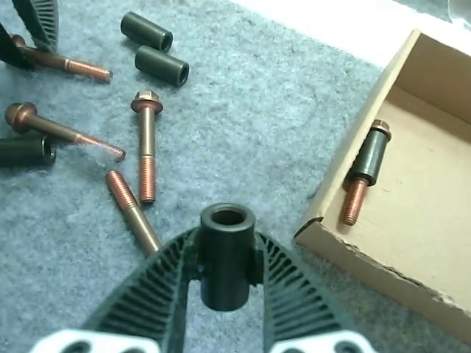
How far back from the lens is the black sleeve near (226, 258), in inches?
4.4 in

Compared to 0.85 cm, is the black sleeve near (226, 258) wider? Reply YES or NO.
YES

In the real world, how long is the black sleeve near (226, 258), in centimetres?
3.8 cm

